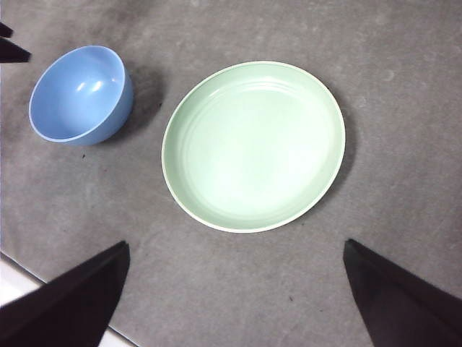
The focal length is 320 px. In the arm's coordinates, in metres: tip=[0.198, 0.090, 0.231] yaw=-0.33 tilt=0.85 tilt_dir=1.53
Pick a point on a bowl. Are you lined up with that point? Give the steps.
Bowl: pixel (80, 95)
Spot straight below the gripper: (303, 294)
Error right in the picture ≈ -0.282 m
Error up in the picture ≈ 0.259 m
Picture right, in the arm's axes = (cos(yaw), sin(yaw)) = (cos(-0.33), sin(-0.33)) = (0.946, -0.324)
Picture up, in the arm's axes = (-sin(yaw), cos(yaw)) = (0.324, 0.946)
Move = error right · picture right + error up · picture up = -0.282 · (0.946, -0.324) + 0.259 · (0.324, 0.946) = (-0.183, 0.336) m
Goal = tip + move = (0.198, 0.090) + (-0.183, 0.336) = (0.015, 0.426) m
Distance to move = √((-0.183)² + 0.336²) = 0.383 m
Lined up (within 0.02 m)? 0.383 ≥ 0.02, so no
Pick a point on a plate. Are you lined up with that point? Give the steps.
Plate: pixel (253, 144)
Spot straight below the gripper: (303, 294)
Error right in the picture ≈ -0.044 m
Error up in the picture ≈ 0.158 m
Picture right, in the arm's axes = (cos(yaw), sin(yaw)) = (cos(-0.33), sin(-0.33)) = (0.946, -0.324)
Picture up, in the arm's axes = (-sin(yaw), cos(yaw)) = (0.324, 0.946)
Move = error right · picture right + error up · picture up = -0.044 · (0.946, -0.324) + 0.158 · (0.324, 0.946) = (0.010, 0.164) m
Goal = tip + move = (0.198, 0.090) + (0.010, 0.164) = (0.208, 0.254) m
Distance to move = √(0.010² + 0.164²) = 0.164 m
Lined up (within 0.02 m)? 0.164 ≥ 0.02, so no
